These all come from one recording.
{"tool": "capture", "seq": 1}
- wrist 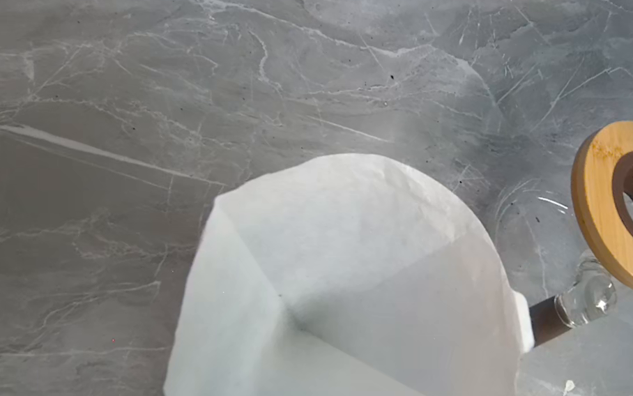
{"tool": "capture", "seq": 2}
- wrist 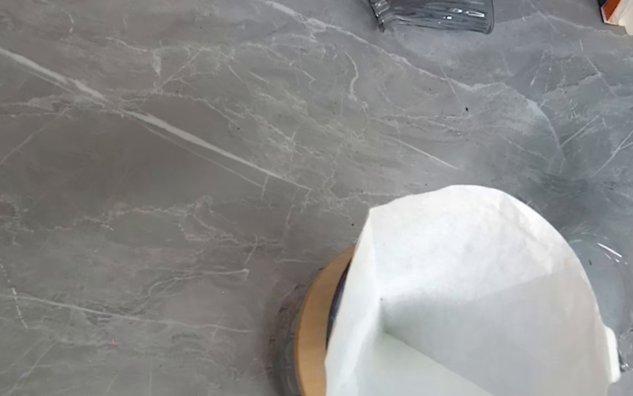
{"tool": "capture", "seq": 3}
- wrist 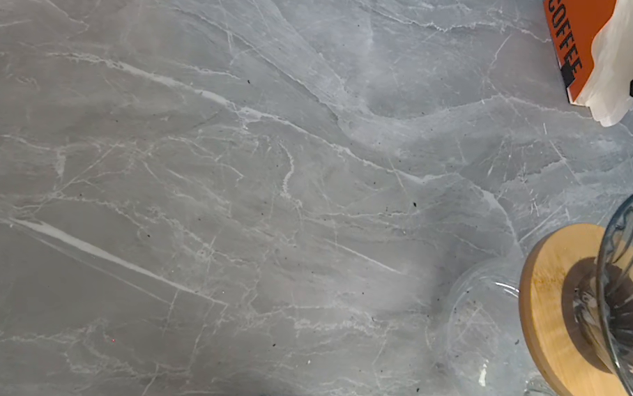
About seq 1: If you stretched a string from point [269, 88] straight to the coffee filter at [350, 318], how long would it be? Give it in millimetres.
205 millimeters.
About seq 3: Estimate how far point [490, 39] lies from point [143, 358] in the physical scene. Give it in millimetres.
398 millimeters.
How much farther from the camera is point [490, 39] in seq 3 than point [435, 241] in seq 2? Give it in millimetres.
265 millimeters.
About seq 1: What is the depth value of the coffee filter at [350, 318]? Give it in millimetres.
206 millimeters.
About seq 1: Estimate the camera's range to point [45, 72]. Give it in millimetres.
335 millimeters.
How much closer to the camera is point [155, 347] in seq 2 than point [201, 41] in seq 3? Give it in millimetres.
77 millimeters.
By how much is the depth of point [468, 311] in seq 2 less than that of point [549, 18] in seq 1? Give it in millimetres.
231 millimeters.
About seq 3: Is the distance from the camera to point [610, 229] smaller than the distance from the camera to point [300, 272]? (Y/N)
Y.
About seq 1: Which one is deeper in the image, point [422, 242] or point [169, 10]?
Point [169, 10].
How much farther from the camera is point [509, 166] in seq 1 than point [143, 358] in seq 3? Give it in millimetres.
69 millimeters.
